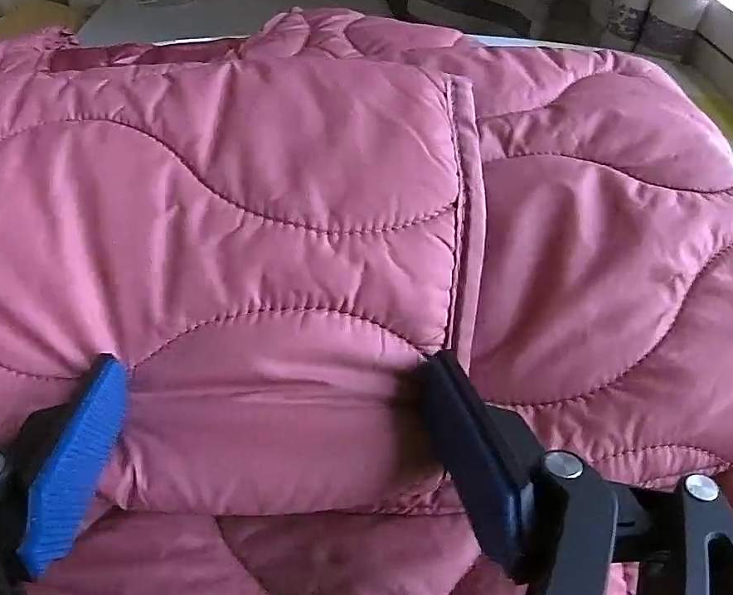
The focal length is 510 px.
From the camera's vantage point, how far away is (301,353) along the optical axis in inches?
4.39

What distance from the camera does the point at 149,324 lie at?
111 mm

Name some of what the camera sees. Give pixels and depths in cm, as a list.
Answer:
- pink quilted jacket [189,203]: 11.5 cm
- white nightstand [239,8]: 89.5 cm

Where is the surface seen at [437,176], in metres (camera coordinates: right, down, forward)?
(0.018, -0.029, 0.124)

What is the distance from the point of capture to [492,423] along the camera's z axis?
0.096 meters

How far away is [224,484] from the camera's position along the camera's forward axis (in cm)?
11.1

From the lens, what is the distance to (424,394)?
0.388 feet

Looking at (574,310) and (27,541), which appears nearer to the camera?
(27,541)

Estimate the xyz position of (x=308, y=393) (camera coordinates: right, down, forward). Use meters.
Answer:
(-0.012, 0.022, 0.114)

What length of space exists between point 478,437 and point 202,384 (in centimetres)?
6.1

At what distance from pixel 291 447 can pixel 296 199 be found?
57 mm

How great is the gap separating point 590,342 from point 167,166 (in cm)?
11.6

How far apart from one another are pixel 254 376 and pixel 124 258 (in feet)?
0.135

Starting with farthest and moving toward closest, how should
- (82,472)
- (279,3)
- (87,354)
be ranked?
(279,3), (87,354), (82,472)

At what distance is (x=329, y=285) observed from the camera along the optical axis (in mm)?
115

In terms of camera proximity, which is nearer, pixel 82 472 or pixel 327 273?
pixel 82 472

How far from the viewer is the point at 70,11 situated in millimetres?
865

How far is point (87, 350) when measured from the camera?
4.18 inches
